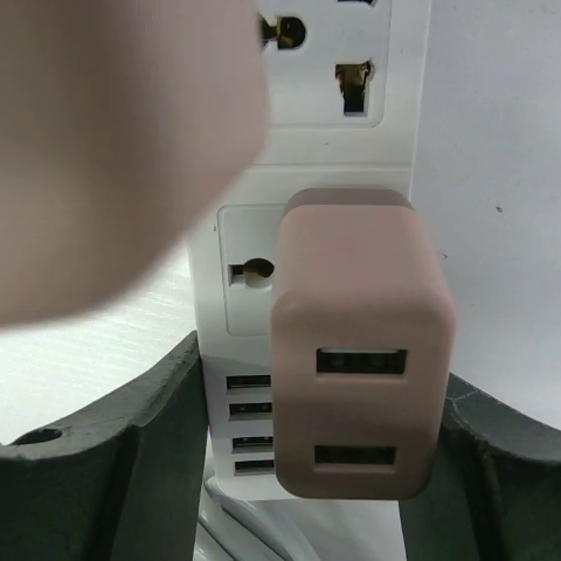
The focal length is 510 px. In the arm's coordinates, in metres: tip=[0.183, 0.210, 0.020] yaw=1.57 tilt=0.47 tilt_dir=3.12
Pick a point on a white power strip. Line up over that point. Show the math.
White power strip: at (341, 143)
Going straight down, the gripper lands at: (298, 339)
Error right in the image ≈ 0.009 m
Error up in the image ≈ 0.060 m
Image right, in the arm's axes = (cos(yaw), sin(yaw)) = (cos(1.57), sin(1.57)) = (0.001, 1.000)
Image up, in the arm's axes = (-sin(yaw), cos(yaw)) = (-1.000, 0.001)
Move = error right · image right + error up · image up = 0.009 · (0.001, 1.000) + 0.060 · (-1.000, 0.001) = (-0.060, 0.009) m
Target = tip + move = (0.183, 0.210) + (-0.060, 0.009) = (0.123, 0.219) m
Length of the move = √((-0.060)² + 0.009²) = 0.061 m
Already lined up (within 0.02 m)? 0.061 ≥ 0.02, so no
